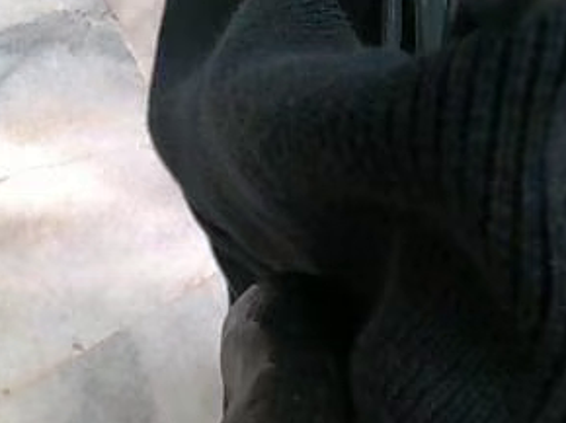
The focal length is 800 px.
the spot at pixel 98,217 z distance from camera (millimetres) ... 806
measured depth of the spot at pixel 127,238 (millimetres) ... 799
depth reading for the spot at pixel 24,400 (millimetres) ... 736
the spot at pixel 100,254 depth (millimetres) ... 792
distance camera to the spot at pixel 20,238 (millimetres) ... 792
